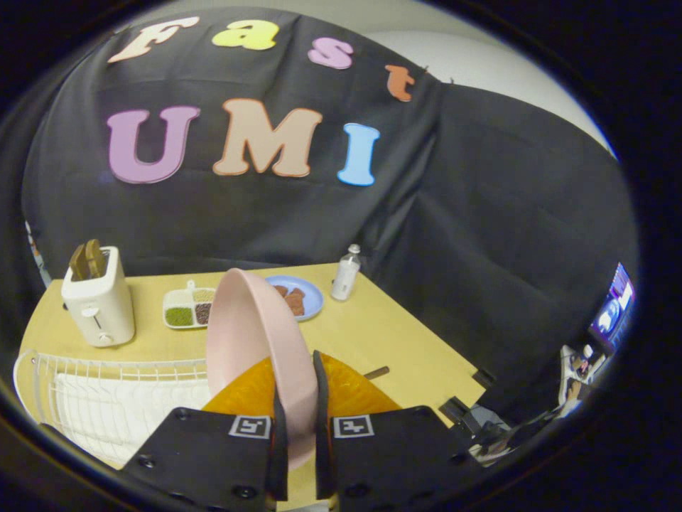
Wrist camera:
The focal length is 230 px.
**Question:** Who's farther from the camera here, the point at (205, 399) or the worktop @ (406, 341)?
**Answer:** The worktop @ (406, 341) is the farther one.

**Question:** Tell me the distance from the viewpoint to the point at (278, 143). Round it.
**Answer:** That's 70 cm.

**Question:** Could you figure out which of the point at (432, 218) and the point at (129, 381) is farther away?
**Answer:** the point at (432, 218)

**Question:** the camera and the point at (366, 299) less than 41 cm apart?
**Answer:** no

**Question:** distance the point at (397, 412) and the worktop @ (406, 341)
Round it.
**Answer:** Somewhere around 60 cm.

